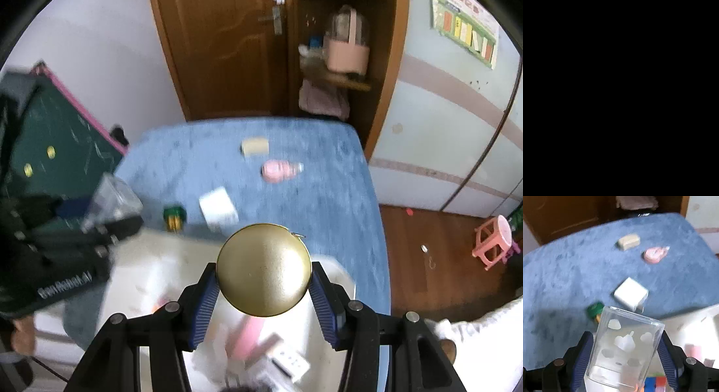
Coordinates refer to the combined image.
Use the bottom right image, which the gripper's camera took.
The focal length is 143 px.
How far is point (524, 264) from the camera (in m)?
0.43
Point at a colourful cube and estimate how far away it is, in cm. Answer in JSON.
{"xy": [652, 391], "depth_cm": 19.3}
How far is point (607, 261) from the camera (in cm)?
38.5
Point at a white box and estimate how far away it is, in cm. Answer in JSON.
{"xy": [631, 294], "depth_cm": 30.2}
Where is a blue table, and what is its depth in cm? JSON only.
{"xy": [568, 272], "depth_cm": 38.3}
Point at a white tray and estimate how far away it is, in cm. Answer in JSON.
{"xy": [699, 326], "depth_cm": 28.1}
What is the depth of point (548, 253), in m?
0.43
